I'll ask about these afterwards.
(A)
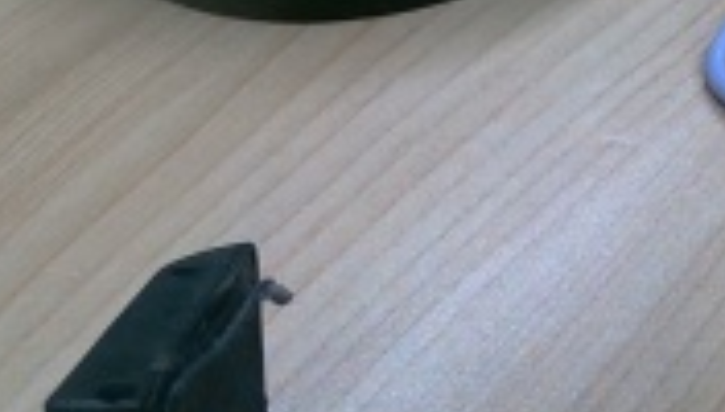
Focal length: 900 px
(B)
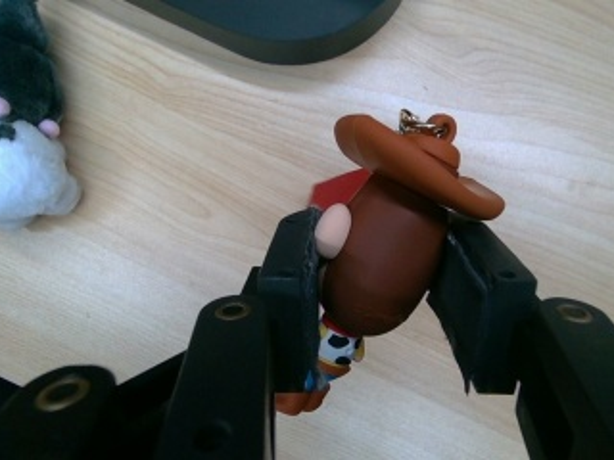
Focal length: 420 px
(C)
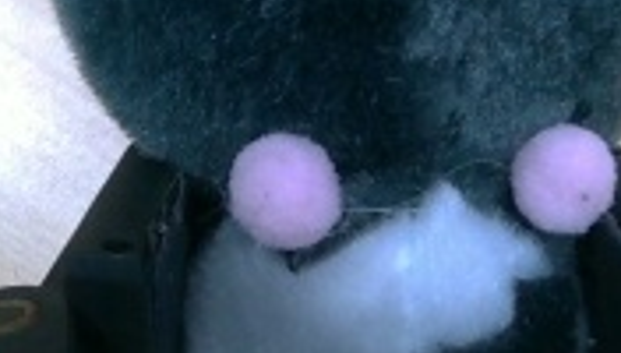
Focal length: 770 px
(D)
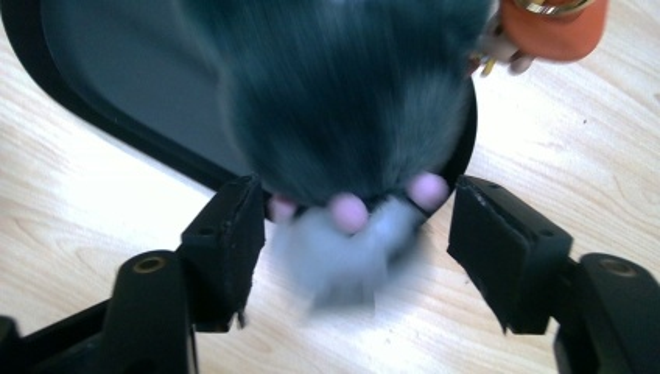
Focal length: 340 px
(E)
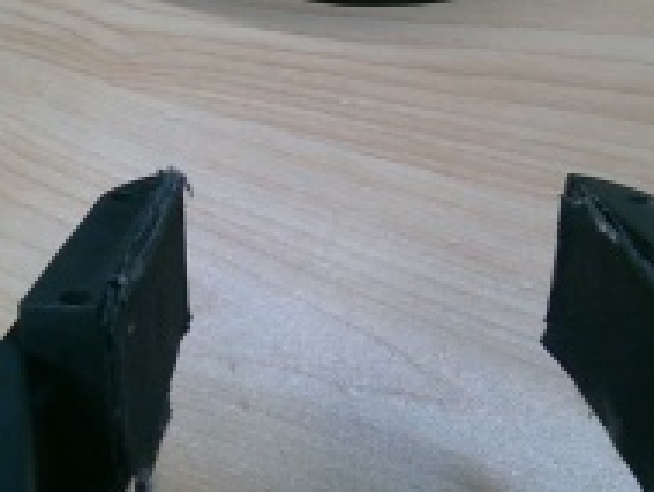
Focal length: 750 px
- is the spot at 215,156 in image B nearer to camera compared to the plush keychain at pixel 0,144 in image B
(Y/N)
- N.
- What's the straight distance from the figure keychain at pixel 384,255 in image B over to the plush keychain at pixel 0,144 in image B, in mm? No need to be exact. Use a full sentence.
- As the crow flies, the figure keychain at pixel 384,255 in image B to the plush keychain at pixel 0,144 in image B is 210mm.
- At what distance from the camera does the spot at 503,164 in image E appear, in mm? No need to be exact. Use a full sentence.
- The depth of the spot at 503,164 in image E is 165mm.
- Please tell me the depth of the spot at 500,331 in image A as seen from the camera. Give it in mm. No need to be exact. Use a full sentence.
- The range from the camera to the spot at 500,331 in image A is 146mm.
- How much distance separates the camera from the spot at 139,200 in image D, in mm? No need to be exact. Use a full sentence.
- The image puts the spot at 139,200 in image D at a depth of 236mm.
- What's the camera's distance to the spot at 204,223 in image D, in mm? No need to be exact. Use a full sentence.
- The z-distance from the camera to the spot at 204,223 in image D is 73mm.
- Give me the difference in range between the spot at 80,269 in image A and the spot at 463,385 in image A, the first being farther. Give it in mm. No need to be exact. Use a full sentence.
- The camera's distance to the spot at 80,269 in image A is greater than its distance to the spot at 463,385 in image A by 27mm.
